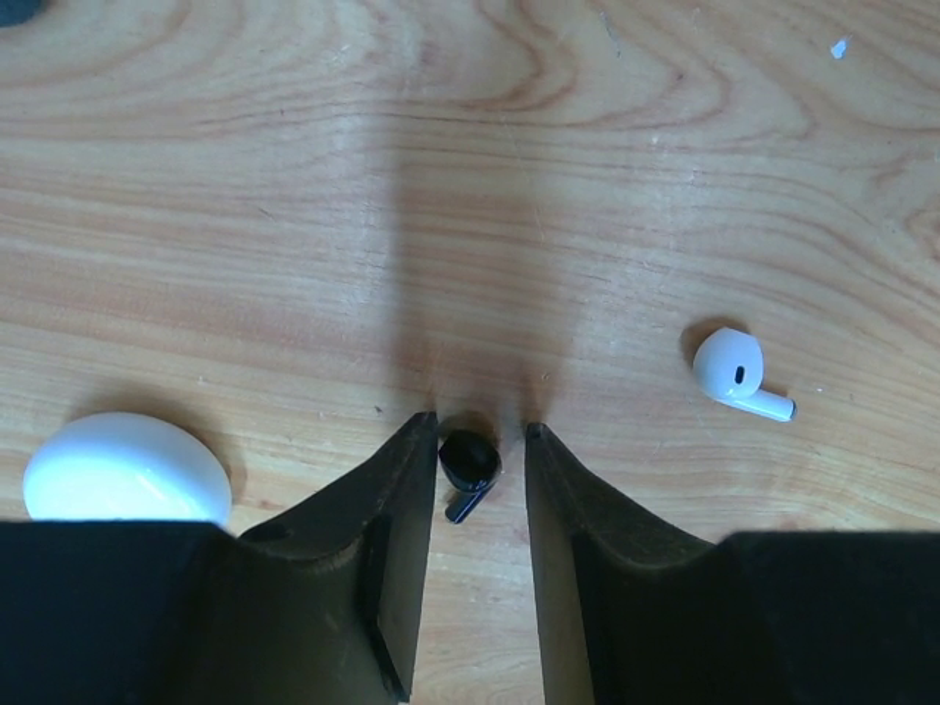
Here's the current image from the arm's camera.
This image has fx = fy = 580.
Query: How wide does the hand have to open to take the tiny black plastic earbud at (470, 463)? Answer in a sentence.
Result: A grasp on the tiny black plastic earbud at (470, 463) requires a jaw opening of about 14 millimetres.
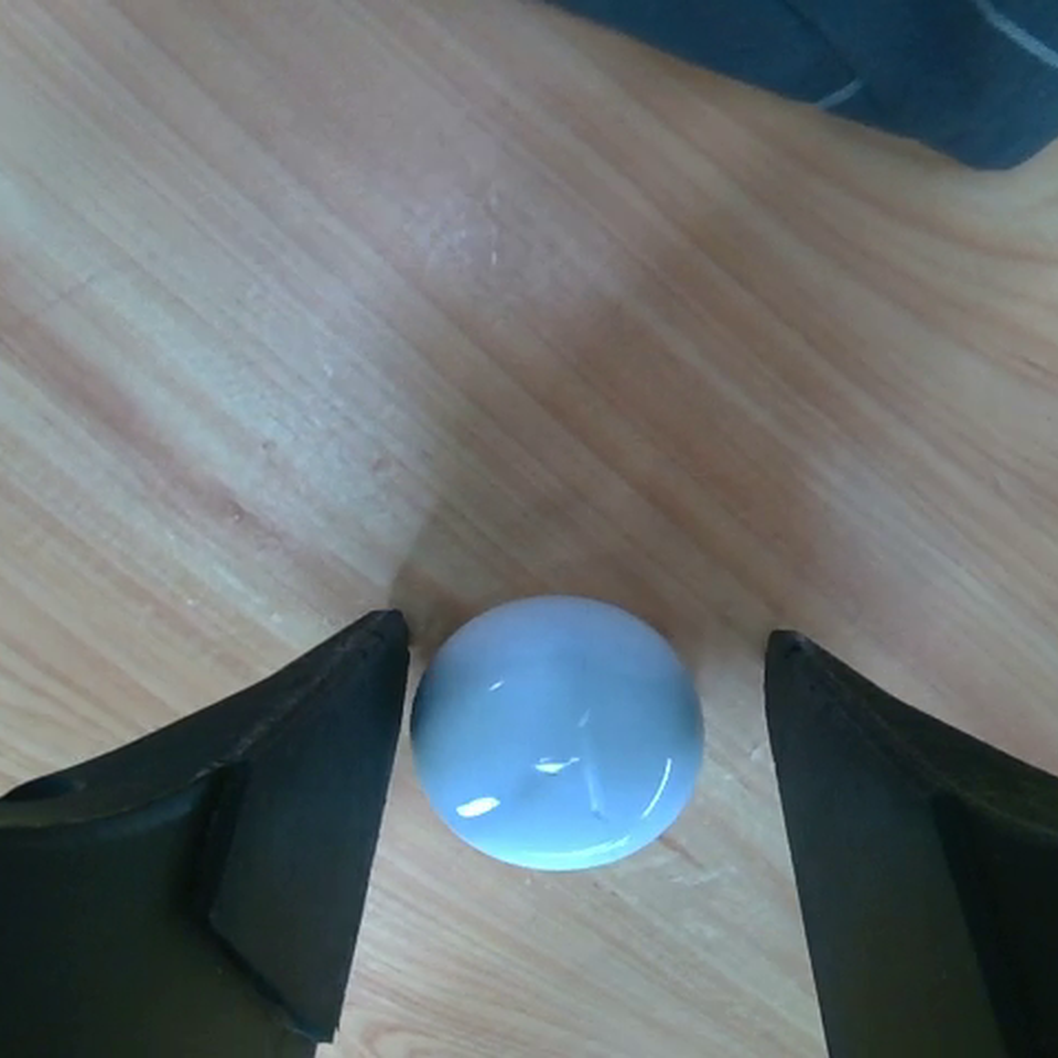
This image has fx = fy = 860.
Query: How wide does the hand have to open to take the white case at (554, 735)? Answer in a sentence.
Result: A grasp on the white case at (554, 735) requires a jaw opening of about 46 millimetres.
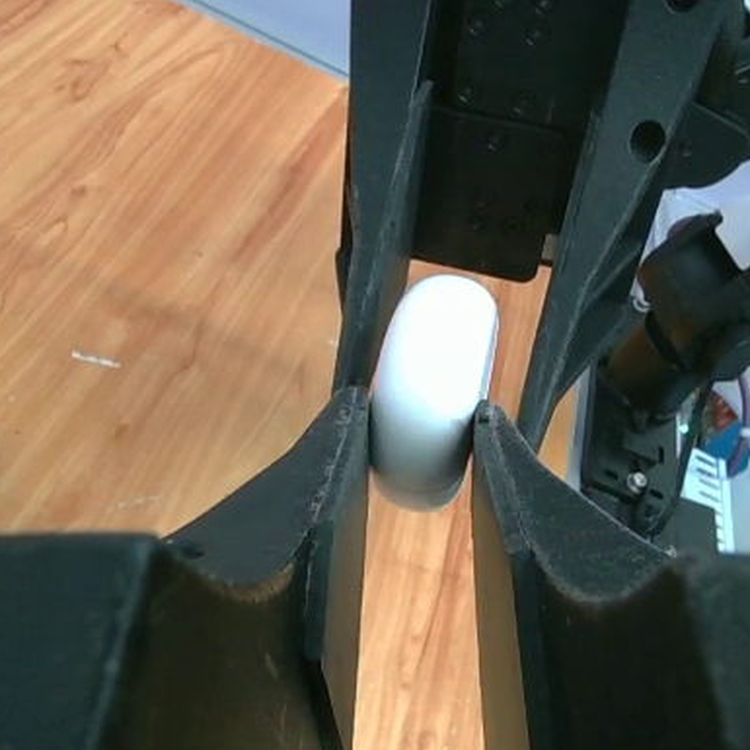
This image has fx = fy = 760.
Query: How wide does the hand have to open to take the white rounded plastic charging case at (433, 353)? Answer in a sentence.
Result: A grasp on the white rounded plastic charging case at (433, 353) requires a jaw opening of about 20 millimetres.
